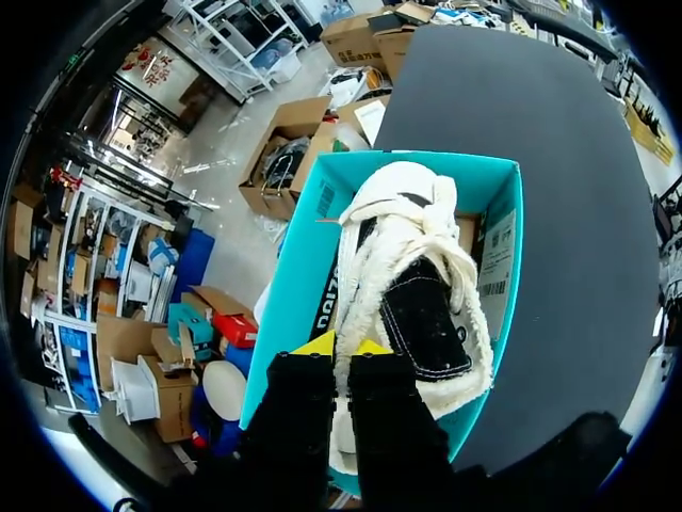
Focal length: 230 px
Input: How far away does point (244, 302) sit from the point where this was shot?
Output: Approximately 145 centimetres
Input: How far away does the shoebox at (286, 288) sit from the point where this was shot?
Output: Approximately 23 centimetres
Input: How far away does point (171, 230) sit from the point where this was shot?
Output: Approximately 172 centimetres
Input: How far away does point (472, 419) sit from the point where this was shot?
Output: Approximately 12 centimetres
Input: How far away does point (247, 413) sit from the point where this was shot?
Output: Approximately 19 centimetres
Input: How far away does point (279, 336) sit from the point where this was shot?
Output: Approximately 23 centimetres
